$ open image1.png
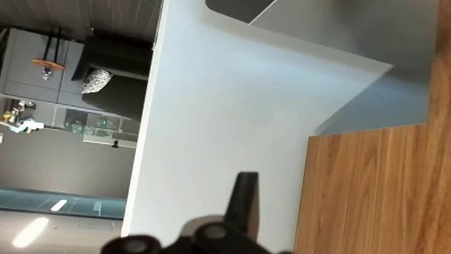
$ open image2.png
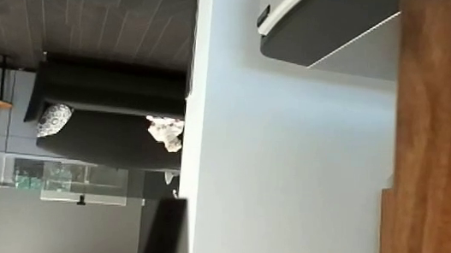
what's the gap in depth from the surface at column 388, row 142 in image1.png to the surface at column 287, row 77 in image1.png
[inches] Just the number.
11.0

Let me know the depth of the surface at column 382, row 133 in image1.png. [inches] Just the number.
24.3

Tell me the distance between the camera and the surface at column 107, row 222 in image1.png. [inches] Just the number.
264.8

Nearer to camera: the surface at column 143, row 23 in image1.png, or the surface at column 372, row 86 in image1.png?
surface at column 372, row 86 in image1.png

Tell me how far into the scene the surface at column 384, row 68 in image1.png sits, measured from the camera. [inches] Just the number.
36.6

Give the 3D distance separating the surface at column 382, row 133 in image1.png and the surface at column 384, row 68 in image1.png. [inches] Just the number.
14.3

